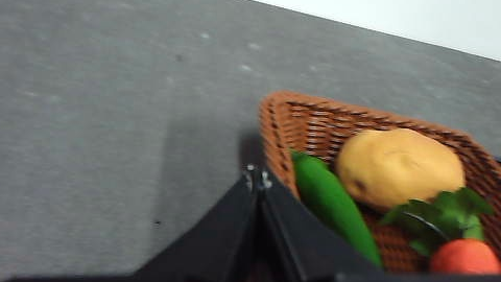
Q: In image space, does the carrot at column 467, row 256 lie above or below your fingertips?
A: In the image, the carrot at column 467, row 256 is below the fingertips.
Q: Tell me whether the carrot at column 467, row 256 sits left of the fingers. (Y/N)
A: N.
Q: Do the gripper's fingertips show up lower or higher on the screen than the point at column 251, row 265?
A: In the picture, the gripper's fingertips appear higher than the point at column 251, row 265.
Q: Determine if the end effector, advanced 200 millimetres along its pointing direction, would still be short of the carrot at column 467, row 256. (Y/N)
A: N.
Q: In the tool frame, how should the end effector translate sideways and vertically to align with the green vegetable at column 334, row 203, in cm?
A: Go 4.9 centimetres right and 10.5 centimetres down.
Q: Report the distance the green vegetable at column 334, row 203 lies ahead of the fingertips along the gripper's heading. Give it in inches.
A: 5.8 inches along the approach axis.
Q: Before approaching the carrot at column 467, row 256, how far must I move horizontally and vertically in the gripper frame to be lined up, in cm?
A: You'd move 12.4 centimetres right and 12.0 centimetres down.
